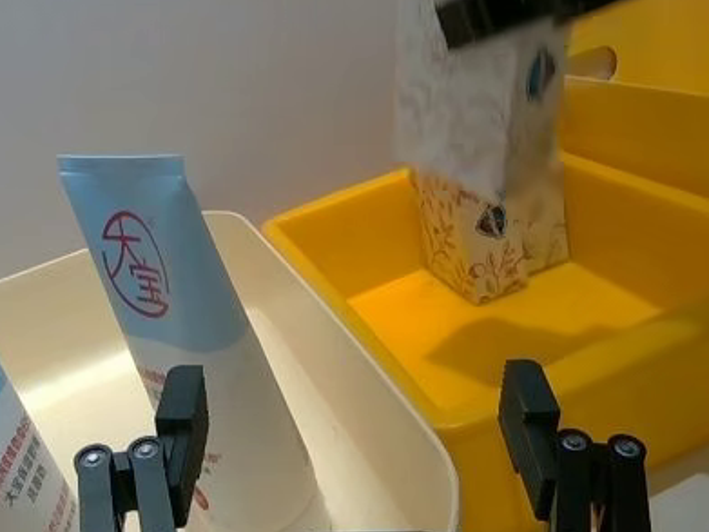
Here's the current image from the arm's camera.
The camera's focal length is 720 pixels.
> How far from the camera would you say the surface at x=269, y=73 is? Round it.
46 centimetres
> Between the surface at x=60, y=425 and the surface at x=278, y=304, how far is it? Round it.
16 centimetres
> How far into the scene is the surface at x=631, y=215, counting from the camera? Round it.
37 centimetres
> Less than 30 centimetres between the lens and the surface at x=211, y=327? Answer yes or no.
yes
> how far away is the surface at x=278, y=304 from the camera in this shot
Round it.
40 centimetres
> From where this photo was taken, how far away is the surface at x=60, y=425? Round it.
42 centimetres
